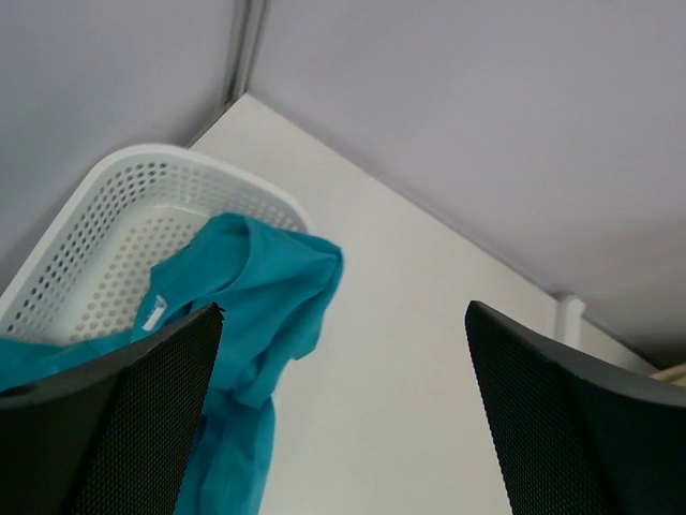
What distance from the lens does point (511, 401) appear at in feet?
0.358

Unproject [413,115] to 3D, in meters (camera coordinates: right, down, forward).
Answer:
(0.088, -0.192, 0.553)

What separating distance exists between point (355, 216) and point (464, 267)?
191 mm

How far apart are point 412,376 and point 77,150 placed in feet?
1.461

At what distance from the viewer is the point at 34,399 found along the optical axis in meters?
0.068

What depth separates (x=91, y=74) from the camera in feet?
1.113

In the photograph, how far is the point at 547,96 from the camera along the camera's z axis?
0.463 m

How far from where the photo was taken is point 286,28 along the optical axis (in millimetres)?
527

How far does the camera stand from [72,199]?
38.7 centimetres

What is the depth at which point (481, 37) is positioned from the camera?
443mm

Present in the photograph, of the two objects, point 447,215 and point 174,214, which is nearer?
point 174,214

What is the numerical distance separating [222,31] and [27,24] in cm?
28.8

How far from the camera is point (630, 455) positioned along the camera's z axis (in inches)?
2.50

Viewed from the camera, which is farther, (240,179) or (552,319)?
(552,319)

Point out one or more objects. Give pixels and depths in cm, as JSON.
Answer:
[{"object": "white perforated basket", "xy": [118, 225], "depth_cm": 46.9}, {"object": "teal t-shirt", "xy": [247, 323], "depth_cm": 34.9}]

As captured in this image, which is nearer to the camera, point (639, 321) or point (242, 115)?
point (242, 115)

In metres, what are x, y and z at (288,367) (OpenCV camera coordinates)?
(-0.067, 0.124, 0.486)

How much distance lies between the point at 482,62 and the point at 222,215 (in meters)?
0.330
